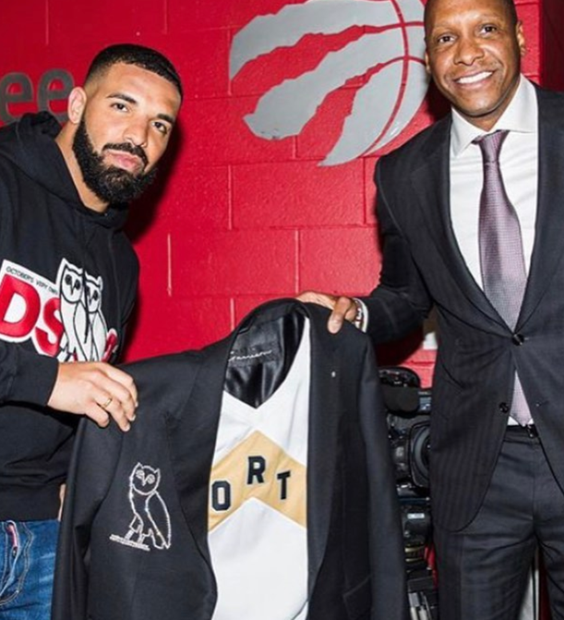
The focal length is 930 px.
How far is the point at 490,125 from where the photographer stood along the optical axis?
2026 mm

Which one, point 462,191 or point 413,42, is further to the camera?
point 413,42

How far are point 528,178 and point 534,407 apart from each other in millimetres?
482

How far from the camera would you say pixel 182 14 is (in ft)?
9.86

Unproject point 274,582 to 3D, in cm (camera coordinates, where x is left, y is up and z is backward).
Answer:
(1, -53, -180)

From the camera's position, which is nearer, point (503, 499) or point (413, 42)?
point (503, 499)

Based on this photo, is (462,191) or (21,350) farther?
(462,191)

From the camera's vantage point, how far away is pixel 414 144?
220 cm

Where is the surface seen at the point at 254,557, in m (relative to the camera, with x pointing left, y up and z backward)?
(0.05, -0.48, -1.80)

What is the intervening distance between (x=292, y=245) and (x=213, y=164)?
1.21ft

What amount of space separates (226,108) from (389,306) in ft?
3.49

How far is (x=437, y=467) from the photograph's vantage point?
205 centimetres

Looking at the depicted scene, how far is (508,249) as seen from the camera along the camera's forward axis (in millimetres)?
1932

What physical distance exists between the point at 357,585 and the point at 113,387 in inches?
25.6

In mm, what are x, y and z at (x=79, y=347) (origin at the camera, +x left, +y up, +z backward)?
(424, -79, -1948)

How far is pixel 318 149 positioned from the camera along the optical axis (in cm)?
287

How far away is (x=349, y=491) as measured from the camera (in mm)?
1859

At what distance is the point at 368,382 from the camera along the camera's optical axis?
1.89 meters

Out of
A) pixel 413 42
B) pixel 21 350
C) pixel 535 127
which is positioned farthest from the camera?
pixel 413 42

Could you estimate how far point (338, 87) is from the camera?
112 inches

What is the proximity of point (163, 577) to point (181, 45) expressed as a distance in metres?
1.86

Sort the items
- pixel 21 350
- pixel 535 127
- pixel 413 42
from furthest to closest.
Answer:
1. pixel 413 42
2. pixel 535 127
3. pixel 21 350

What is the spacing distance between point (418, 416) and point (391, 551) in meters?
0.41
